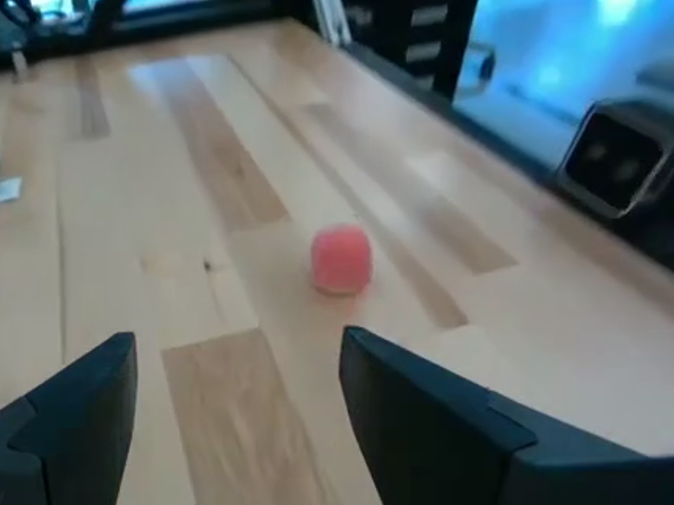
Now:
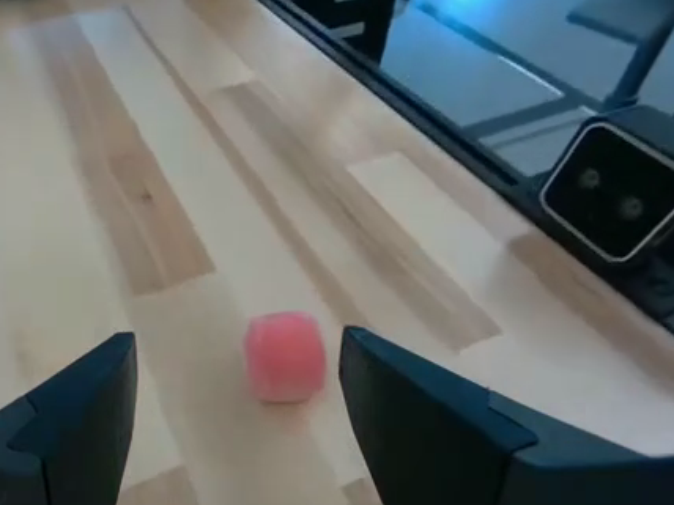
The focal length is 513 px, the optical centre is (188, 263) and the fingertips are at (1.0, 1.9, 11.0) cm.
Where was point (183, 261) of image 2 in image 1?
[266, 212]
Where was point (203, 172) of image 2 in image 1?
[285, 158]
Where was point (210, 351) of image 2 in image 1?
[284, 266]
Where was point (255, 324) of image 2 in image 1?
[319, 236]
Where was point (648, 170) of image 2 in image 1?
[636, 138]
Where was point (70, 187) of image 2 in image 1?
[180, 165]
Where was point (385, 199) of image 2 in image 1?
[431, 179]
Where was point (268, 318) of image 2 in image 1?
[329, 229]
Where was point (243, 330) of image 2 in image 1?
[309, 244]
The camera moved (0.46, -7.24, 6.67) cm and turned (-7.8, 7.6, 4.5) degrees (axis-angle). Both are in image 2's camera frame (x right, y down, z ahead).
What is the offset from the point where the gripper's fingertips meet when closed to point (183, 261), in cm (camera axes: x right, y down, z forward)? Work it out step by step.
In image 1: (266, 212)
Lens distortion: small
Corrected for the turn = (266, 212) rotated by (7.8, -7.6, -4.5) degrees = (191, 138)
Parallax in y = 138 - 261 = -123 px
Pixels from centre = 138 - 263 = -125 px
Depth = (focal length * move down - pixels from centre * move ahead) / parallax = (513 * (-7.24) - (-125) * 6.67) / (-123) = (-3714.12 - (-833.75)) / (-123) = -2880.37 / (-123) = 23.4 cm
Right of the camera = (x - centre x) * depth / focal length = (183 - 188) * 23.4 / 513 = -0.2 cm
Down from the camera = (y - centre y) * depth / focal length = (261 - 263) * 23.4 / 513 = -0.1 cm
Offset = (right, down, depth) - fingertips = (-0.2, -0.1, 23.4) - (1.0, 1.9, 11.0) = (-1.2, -2.0, 12.4) cm
Would closing now pinch that exact spot? no
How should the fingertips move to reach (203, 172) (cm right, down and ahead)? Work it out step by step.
In image 1: (285, 158)
Lens distortion: small
Corrected for the turn = (285, 158) rotated by (7.8, -7.6, -4.5) degrees = (207, 80)
Parallax in y = 80 - 172 = -92 px
Pixels from centre = 80 - 263 = -183 px
Depth = (focal length * move down - pixels from centre * move ahead) / parallax = (513 * (-7.24) - (-183) * 6.67) / (-92) = (-3714.12 - (-1220.61)) / (-92) = -2493.51 / (-92) = 27.1 cm
Right of the camera = (x - centre x) * depth / focal length = (203 - 188) * 27.1 / 513 = 0.8 cm
Down from the camera = (y - centre y) * depth / focal length = (172 - 263) * 27.1 / 513 = -4.8 cm
Offset = (right, down, depth) - fingertips = (0.8, -4.8, 27.1) - (1.0, 1.9, 11.0) = (-0.2, -6.7, 16.1) cm
Would closing now pinch that exact spot? no
